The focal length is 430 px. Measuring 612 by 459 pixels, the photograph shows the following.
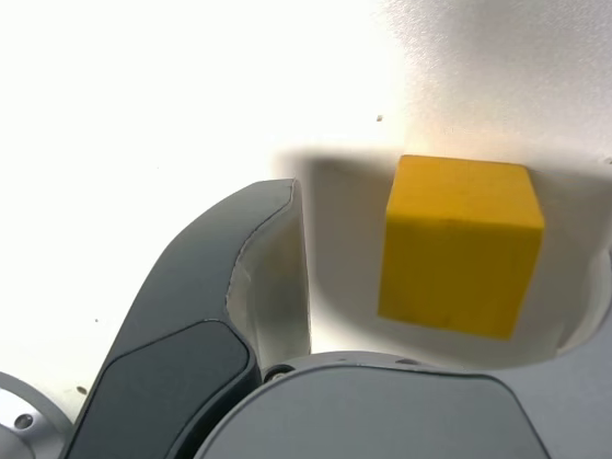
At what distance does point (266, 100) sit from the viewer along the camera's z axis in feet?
0.49

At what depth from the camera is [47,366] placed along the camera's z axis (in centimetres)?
29.9

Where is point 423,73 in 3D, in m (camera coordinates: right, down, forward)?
(0.036, -0.048, 0.132)

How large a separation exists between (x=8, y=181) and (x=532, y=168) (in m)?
0.23

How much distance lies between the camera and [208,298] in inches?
3.10

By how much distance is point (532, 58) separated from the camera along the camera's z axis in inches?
4.82

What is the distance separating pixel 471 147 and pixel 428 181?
0.078 feet

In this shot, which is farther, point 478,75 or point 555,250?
point 555,250

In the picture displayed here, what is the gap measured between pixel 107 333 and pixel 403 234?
0.21 metres

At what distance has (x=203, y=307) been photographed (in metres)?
0.08

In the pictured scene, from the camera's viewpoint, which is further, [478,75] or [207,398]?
[478,75]

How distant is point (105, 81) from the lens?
6.46 inches

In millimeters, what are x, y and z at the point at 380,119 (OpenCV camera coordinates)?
(25, -37, 144)

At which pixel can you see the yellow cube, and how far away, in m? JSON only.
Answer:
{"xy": [461, 244], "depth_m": 0.115}

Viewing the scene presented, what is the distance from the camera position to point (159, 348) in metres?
0.07

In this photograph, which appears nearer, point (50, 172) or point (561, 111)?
point (561, 111)

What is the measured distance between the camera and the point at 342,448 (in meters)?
0.05

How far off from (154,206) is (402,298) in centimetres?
12.0
